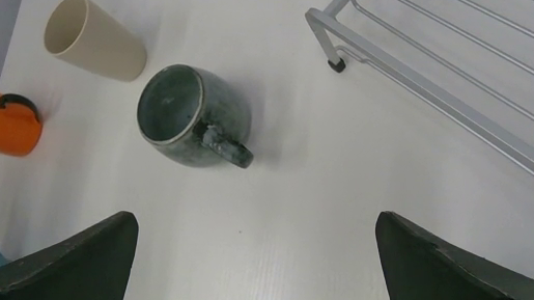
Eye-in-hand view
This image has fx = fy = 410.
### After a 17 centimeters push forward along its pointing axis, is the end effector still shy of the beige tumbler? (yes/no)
Yes

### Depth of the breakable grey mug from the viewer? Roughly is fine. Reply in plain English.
Estimated at 36 centimeters.

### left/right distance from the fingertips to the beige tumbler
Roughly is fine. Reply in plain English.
20 centimeters left or so.

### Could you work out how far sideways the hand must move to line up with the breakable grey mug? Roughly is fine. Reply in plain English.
6 centimeters left, more or less.

